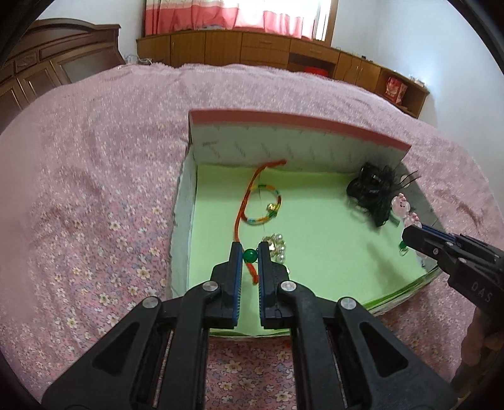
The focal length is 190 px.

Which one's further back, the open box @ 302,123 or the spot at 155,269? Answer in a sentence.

Depth comparison of the open box @ 302,123 and the spot at 155,269: the farther is the open box @ 302,123.

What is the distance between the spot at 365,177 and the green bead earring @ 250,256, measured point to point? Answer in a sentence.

A string stretched from the spot at 365,177 to the green bead earring @ 250,256 would measure 6.8in.

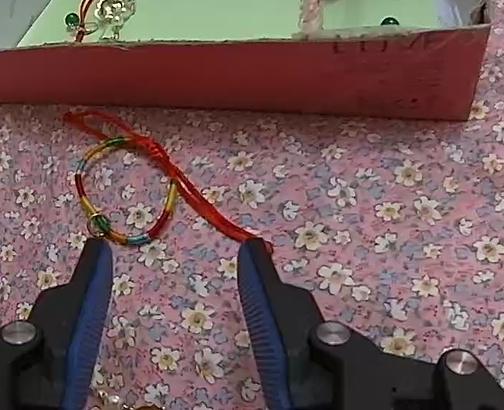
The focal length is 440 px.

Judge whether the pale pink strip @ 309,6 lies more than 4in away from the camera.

Yes

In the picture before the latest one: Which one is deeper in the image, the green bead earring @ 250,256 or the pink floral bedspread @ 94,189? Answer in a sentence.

Measured from the camera, the farther of the pink floral bedspread @ 94,189 and the green bead earring @ 250,256 is the pink floral bedspread.

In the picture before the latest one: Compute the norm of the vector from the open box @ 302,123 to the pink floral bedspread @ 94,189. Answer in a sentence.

The estimated distance from the pink floral bedspread @ 94,189 to the open box @ 302,123 is 9.5in.

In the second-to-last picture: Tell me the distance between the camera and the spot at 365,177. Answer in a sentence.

The range from the camera to the spot at 365,177 is 7.9in.

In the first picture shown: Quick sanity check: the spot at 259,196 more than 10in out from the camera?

No

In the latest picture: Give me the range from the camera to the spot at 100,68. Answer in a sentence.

The camera's distance to the spot at 100,68 comes out to 7.2in.

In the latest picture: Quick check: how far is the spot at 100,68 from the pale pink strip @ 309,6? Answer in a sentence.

The spot at 100,68 and the pale pink strip @ 309,6 sit about 4.7in from each other.

